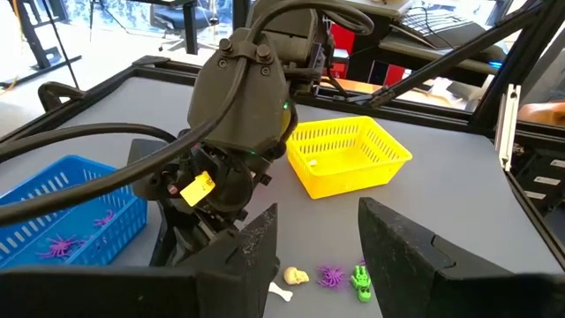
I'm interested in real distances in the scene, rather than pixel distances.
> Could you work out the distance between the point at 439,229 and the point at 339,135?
192 millimeters.
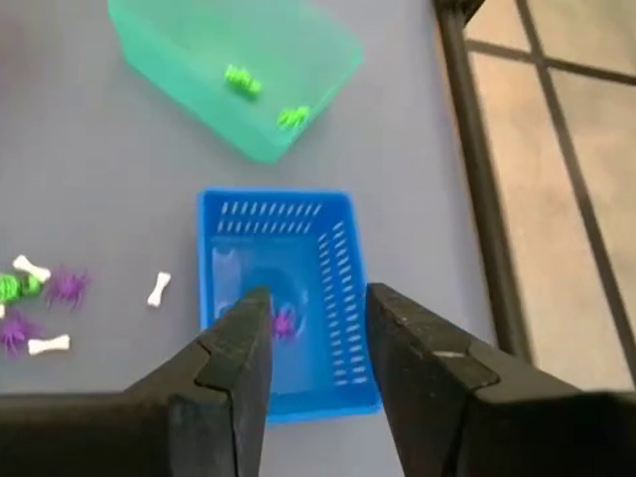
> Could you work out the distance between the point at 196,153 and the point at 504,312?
298 millimeters.
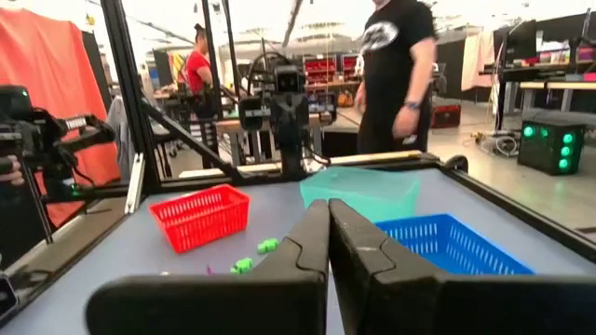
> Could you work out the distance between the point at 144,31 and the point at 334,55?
2186 millimeters.
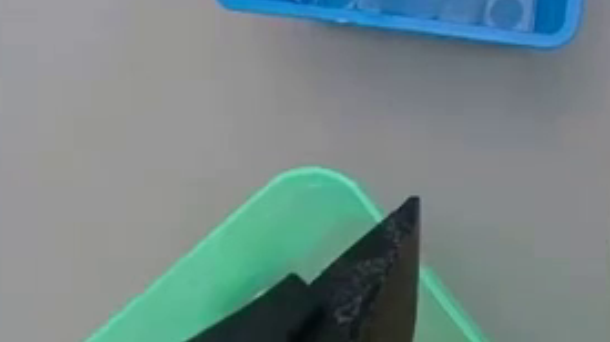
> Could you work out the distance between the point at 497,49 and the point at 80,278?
177 millimeters.
